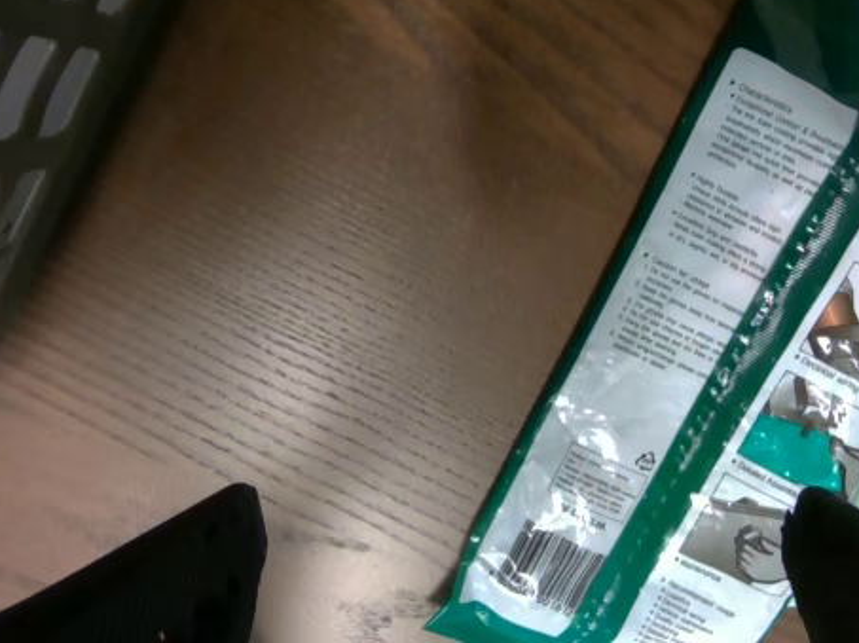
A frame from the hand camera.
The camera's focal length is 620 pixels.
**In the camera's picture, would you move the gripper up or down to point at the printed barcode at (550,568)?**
down

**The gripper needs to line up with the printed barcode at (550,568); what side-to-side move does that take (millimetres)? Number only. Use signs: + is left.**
-13

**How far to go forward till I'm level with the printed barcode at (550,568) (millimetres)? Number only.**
107

